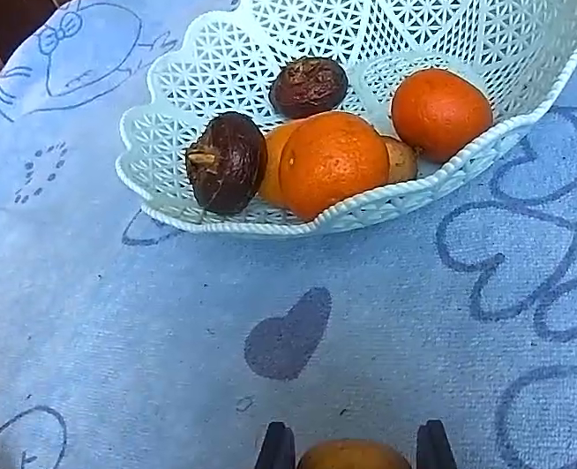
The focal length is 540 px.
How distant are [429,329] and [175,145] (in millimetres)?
157

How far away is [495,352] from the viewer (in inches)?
5.86

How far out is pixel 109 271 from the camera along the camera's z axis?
0.270 m

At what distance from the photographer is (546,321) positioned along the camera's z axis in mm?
148

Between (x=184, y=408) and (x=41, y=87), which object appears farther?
(x=41, y=87)

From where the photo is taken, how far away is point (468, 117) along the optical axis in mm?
188

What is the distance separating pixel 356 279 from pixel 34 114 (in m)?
0.388

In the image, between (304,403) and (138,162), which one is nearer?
(304,403)

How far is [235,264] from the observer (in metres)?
0.230

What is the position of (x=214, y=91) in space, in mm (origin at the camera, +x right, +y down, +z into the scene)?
(-42, -79, 292)

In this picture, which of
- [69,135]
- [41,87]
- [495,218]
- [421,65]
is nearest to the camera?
[495,218]

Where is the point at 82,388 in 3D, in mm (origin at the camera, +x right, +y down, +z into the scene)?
(-93, 65, 221)

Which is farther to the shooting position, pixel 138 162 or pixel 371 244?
pixel 138 162

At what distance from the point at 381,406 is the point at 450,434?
2.4 cm

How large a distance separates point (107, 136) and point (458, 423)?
1.125ft

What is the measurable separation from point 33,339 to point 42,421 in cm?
5.9

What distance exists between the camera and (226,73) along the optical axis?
11.65 inches

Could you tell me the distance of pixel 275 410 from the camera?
171mm

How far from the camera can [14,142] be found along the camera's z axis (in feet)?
1.437

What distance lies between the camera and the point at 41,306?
0.929ft

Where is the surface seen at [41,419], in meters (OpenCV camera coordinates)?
(-0.116, 0.080, 0.221)

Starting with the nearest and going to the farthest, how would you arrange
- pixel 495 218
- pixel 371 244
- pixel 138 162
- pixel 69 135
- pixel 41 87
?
pixel 495 218
pixel 371 244
pixel 138 162
pixel 69 135
pixel 41 87

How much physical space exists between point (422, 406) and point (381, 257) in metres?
0.064
